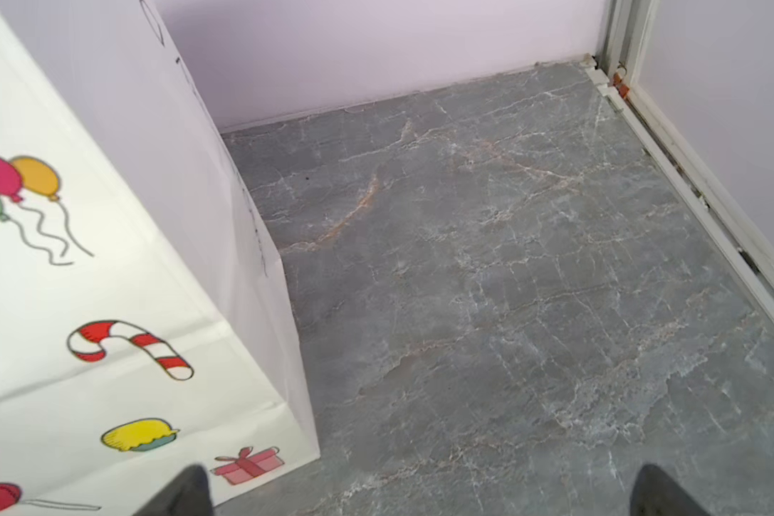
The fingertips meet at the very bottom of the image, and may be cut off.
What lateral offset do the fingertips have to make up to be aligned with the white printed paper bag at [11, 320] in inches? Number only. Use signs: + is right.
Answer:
-5
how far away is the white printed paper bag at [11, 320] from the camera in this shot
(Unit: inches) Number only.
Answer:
5
